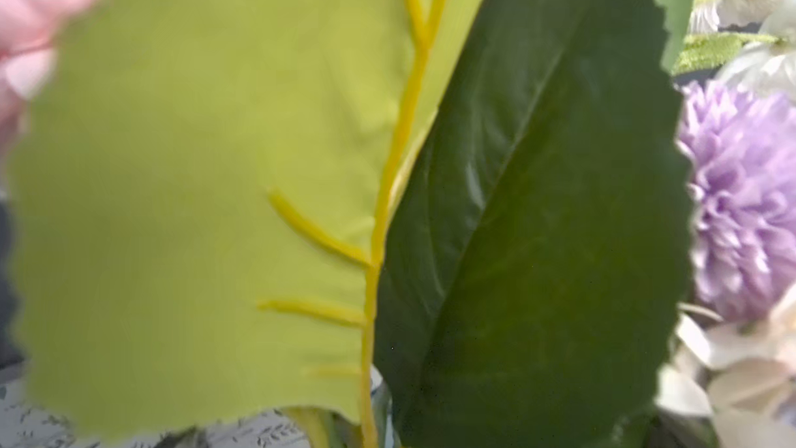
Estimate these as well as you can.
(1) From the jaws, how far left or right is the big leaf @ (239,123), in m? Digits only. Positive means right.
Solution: -0.025
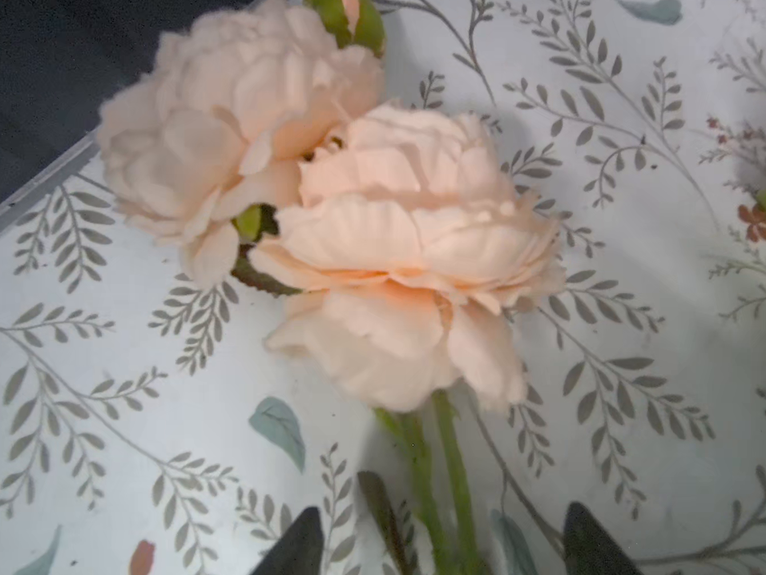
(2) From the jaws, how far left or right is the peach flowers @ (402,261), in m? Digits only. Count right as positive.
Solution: -0.007
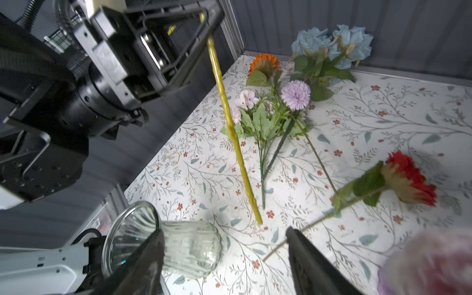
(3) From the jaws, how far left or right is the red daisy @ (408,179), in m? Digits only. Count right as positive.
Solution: 0.282
